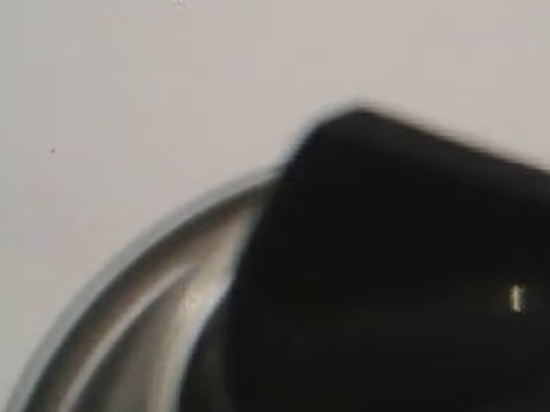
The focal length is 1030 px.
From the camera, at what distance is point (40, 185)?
25.8cm

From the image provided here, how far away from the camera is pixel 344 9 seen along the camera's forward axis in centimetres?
27.6

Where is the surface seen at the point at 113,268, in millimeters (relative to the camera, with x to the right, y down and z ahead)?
(-36, 14, 240)

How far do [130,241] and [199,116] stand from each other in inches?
1.49

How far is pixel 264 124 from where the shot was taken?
26.1 centimetres

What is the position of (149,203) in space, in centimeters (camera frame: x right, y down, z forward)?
(-3.0, -0.1, 25.4)

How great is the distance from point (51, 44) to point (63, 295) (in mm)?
71

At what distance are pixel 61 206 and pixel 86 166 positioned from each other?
1.2 centimetres

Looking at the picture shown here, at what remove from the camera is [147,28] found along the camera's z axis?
0.278 m

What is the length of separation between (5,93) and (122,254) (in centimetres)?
5.8

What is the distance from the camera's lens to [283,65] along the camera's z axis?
26.9 centimetres

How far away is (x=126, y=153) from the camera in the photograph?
0.854 feet

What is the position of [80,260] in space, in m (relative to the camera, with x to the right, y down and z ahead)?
(-0.045, 0.013, 0.248)

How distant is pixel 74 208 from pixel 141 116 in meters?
0.029

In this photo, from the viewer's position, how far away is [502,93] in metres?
0.261

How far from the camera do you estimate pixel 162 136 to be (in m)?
0.262

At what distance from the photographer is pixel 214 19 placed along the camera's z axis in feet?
0.910
